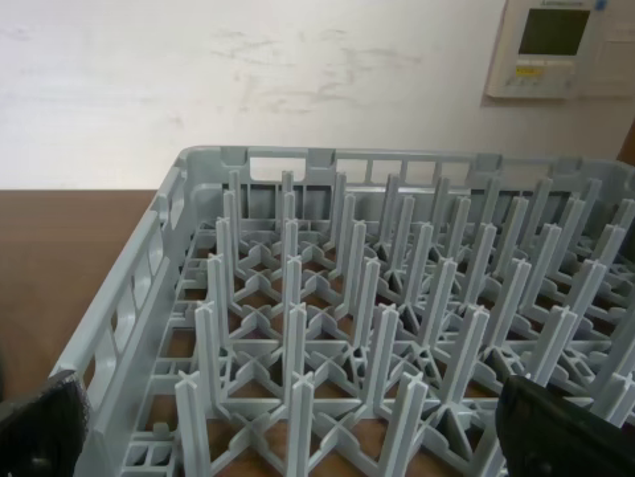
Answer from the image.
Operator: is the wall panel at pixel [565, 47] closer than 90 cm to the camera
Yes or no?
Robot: yes
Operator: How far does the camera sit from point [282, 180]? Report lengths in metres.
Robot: 0.460 m.
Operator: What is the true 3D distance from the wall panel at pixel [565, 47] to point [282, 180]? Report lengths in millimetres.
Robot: Just about 461 mm.
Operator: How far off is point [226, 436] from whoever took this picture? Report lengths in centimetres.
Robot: It's roughly 25.8 cm from the lens.
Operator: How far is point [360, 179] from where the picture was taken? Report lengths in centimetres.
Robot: 51.1 cm.
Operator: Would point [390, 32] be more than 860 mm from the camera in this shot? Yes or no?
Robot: no
